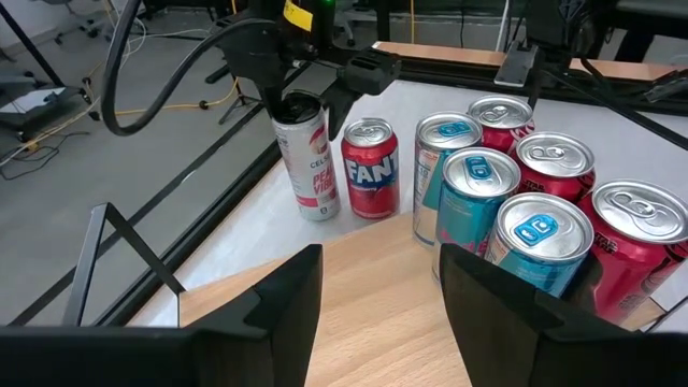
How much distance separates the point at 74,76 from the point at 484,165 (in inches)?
154.75

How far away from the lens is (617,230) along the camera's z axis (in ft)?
0.693

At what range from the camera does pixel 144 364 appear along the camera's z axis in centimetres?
3.6

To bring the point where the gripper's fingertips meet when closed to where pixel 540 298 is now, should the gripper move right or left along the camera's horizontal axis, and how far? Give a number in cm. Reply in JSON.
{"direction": "right", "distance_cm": 2.9}

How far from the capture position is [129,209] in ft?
5.928

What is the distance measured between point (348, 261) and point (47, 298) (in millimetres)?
1735

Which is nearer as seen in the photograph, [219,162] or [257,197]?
[257,197]

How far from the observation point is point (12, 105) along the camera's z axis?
8.538 feet

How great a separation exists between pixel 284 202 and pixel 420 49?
519 millimetres

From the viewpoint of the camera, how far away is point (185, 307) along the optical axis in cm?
34.0

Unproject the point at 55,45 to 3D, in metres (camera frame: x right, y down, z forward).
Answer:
(-3.122, -1.623, 3.686)

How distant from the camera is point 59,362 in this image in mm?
36

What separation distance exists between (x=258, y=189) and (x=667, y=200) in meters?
0.454

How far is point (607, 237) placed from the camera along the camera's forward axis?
0.708 ft

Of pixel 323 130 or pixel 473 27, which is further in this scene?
pixel 473 27

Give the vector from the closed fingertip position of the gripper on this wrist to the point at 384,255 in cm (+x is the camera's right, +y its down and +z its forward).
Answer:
(2.8, 4.0, 24.6)

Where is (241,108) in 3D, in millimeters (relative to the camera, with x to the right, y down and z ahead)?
(-730, -616, 2396)

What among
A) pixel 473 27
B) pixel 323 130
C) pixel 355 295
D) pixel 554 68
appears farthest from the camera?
pixel 473 27

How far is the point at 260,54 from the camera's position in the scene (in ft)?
0.944

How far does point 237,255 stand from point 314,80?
7.711ft

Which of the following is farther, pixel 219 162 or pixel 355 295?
pixel 219 162

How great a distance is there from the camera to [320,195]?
428mm

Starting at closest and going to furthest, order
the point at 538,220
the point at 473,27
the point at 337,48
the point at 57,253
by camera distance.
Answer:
1. the point at 538,220
2. the point at 337,48
3. the point at 57,253
4. the point at 473,27

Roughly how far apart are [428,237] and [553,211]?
0.144 m

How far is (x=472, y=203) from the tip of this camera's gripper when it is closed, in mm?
145

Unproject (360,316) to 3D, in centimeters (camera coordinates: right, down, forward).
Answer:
(1.2, 10.6, 31.1)

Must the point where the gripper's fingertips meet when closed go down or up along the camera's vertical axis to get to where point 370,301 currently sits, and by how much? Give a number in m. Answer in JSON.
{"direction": "down", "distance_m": 0.077}
